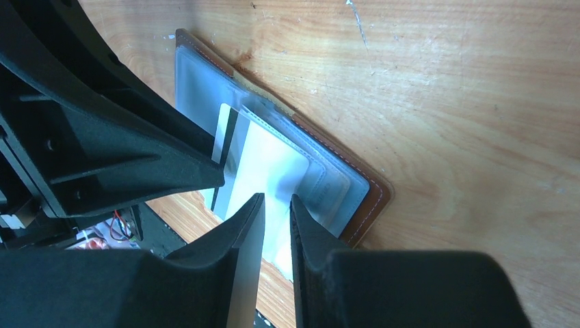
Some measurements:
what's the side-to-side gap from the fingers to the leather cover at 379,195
Right: 0.044 metres.
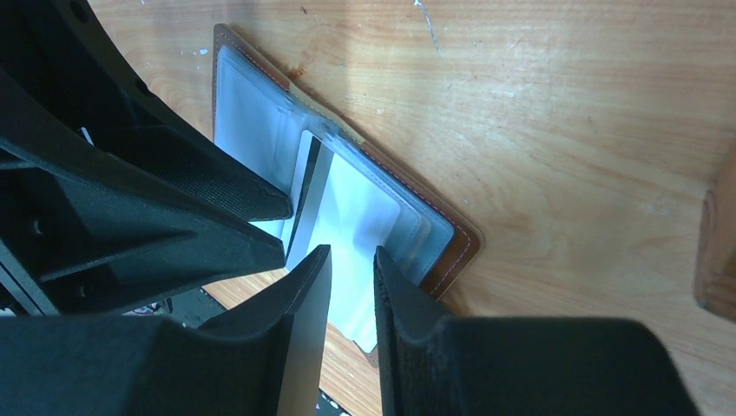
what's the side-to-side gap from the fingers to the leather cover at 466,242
Right: 0.041 metres.
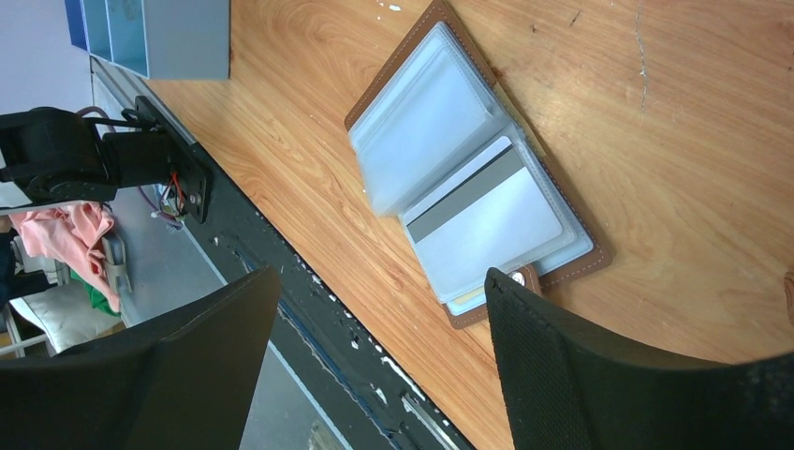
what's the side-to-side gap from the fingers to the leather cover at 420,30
Right: 0.021 metres.
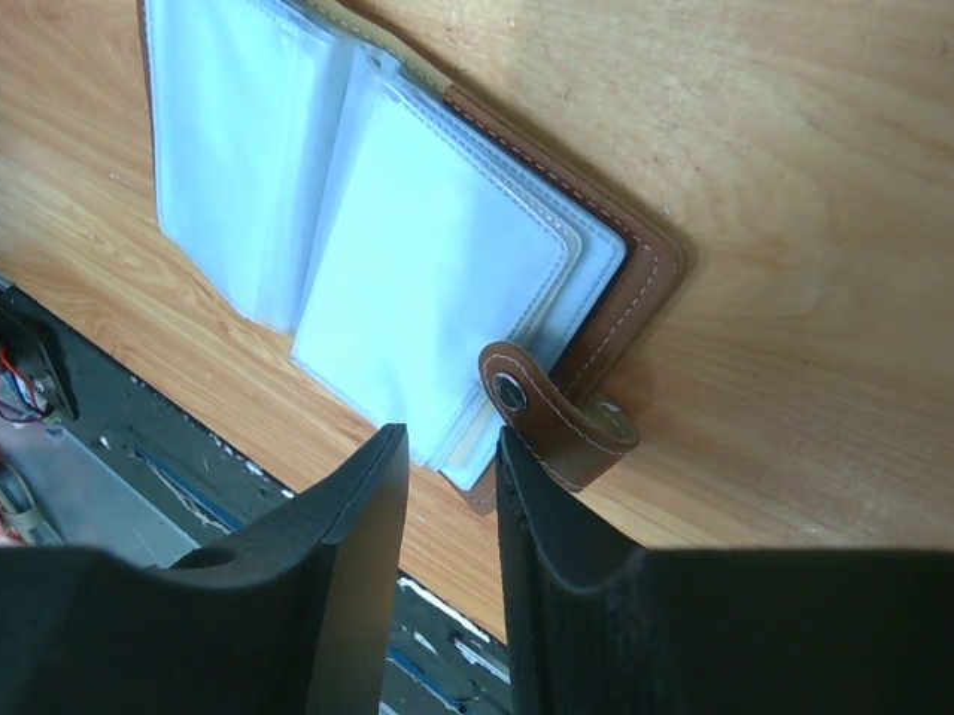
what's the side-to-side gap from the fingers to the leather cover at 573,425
Right: 0.027 metres.
